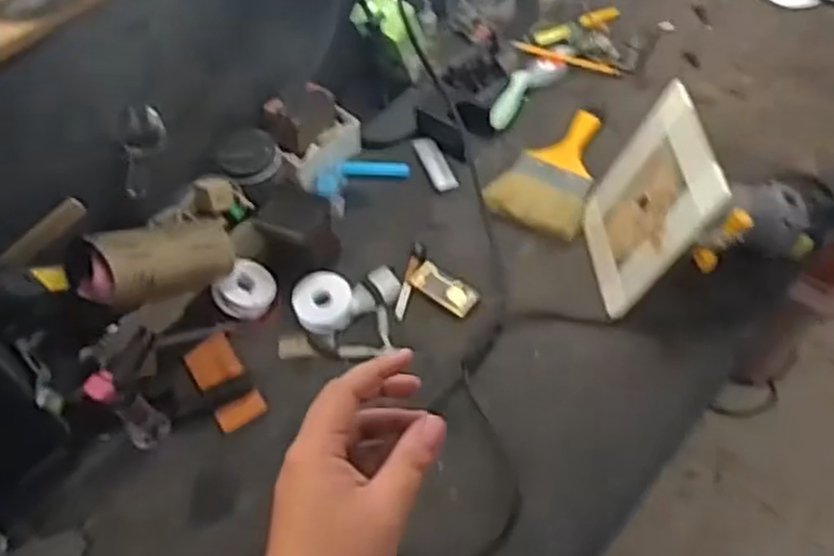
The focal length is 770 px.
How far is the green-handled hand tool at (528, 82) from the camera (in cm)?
102.6
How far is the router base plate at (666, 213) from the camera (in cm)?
79.0
